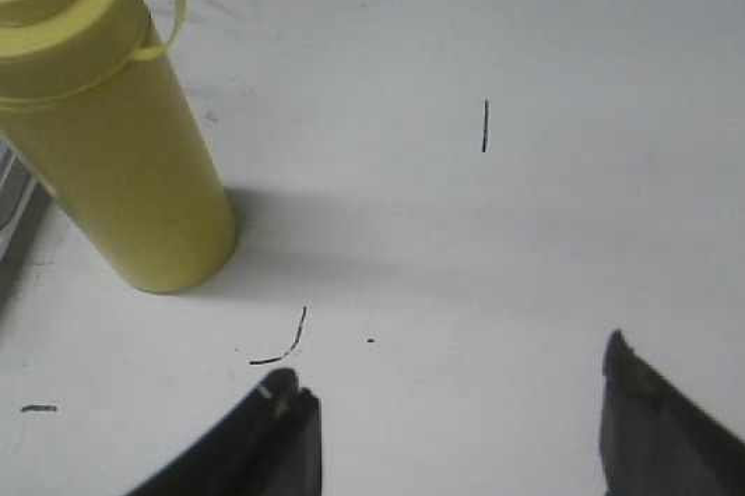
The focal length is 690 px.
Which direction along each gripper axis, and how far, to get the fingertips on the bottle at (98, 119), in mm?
116 mm to the left; 24 mm up; 126 mm forward
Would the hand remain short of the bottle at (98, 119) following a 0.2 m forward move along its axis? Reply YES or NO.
NO
